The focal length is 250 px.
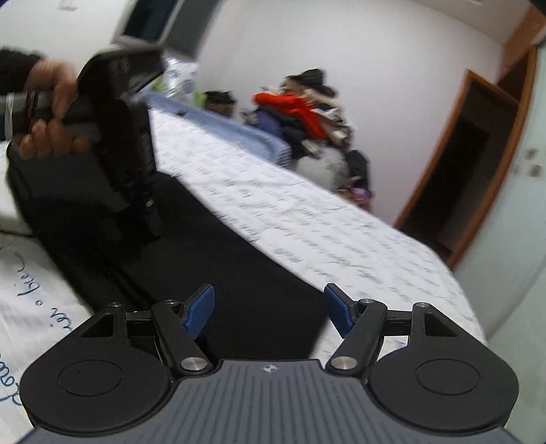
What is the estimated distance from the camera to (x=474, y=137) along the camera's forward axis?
230.6 cm

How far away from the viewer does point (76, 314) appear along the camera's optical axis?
14.6 centimetres

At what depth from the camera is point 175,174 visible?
444 millimetres

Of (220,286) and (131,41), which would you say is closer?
(220,286)

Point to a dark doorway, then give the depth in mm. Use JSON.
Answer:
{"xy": [461, 191], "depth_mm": 2842}

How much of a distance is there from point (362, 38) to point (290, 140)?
5.003 ft

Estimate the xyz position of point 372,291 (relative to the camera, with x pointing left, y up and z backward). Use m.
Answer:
(-0.150, -0.091, -0.350)

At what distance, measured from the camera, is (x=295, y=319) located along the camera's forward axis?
24.1 centimetres

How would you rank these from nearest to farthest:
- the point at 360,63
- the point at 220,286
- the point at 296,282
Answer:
the point at 220,286
the point at 296,282
the point at 360,63

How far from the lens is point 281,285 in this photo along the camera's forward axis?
0.902 ft

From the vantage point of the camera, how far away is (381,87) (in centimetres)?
208.0

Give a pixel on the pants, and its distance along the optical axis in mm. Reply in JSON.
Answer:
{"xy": [239, 266], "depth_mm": 274}

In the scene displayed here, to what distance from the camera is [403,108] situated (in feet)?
6.710

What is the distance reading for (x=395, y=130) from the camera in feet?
7.037

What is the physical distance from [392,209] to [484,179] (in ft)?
5.844

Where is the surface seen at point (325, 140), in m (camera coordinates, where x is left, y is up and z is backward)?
(-0.480, 0.795, -2.133)

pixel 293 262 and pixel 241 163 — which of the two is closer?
pixel 293 262

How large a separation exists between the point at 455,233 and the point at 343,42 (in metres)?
2.876

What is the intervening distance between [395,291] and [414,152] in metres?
2.276

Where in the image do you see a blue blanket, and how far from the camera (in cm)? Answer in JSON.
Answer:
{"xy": [239, 133], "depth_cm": 127.1}
